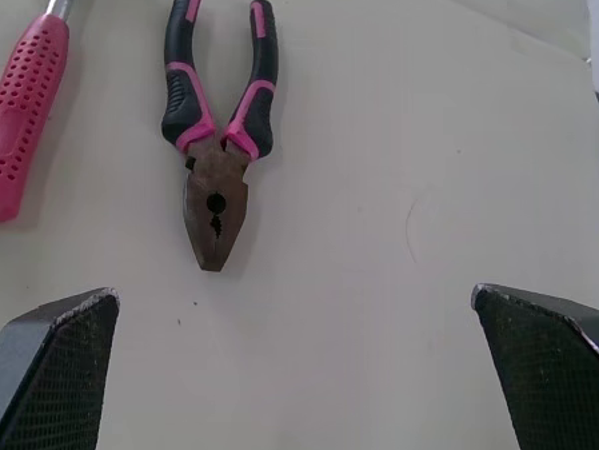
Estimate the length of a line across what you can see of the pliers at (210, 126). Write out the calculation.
Real size ≈ 4.9 cm
Endpoints: (162, 125), (270, 129)
Size in pixels = sqrt((270 - 162)^2 + (129 - 125)^2) = 108 px
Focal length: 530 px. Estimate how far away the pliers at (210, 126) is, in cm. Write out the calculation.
Depth = focal length * real size / size in pixels = 530 * 4.9 / 108 = 24.0 cm
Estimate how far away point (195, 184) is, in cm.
21.6
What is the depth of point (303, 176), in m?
0.246
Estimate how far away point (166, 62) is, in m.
0.242
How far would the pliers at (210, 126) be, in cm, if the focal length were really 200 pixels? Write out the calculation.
Depth = focal length * real size / size in pixels = 200 * 4.9 / 108 = 9.1 cm
